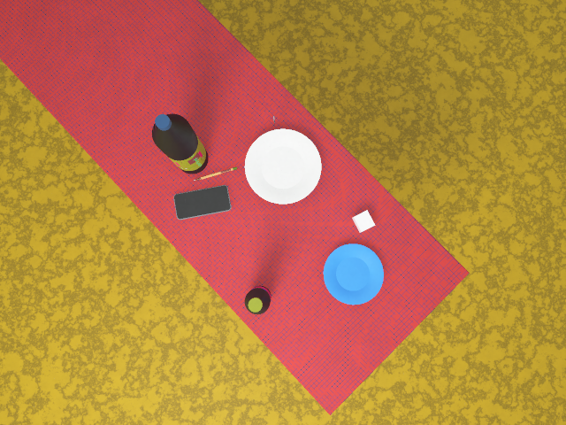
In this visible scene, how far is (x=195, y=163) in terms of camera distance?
1.094 m

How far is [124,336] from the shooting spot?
198.0 cm

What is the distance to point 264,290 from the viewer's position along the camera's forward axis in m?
1.014

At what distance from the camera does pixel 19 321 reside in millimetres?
1983

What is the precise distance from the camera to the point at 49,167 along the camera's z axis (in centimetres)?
207.1

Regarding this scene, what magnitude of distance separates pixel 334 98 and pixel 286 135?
1.032m

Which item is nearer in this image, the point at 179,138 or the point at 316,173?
the point at 179,138

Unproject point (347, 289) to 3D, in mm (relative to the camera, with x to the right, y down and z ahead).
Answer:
(170, 206, 1147)

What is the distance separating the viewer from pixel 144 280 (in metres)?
2.011

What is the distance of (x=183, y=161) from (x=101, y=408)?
146.4cm

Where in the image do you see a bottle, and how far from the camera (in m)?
(256, 301), 0.919 m

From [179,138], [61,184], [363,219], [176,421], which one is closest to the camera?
[179,138]

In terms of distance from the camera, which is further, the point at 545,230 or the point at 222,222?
the point at 545,230

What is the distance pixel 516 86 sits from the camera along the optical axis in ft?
7.027

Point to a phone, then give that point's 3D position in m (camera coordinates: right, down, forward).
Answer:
[202,202], at (-0.219, -0.028, 1.168)

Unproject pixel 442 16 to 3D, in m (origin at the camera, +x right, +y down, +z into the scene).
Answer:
(0.807, -0.990, 2.183)

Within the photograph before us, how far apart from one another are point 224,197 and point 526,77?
179.7 cm

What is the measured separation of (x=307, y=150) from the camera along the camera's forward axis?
1184 millimetres

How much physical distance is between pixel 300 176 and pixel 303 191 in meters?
0.046

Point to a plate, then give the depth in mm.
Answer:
[353, 274], 1153 mm
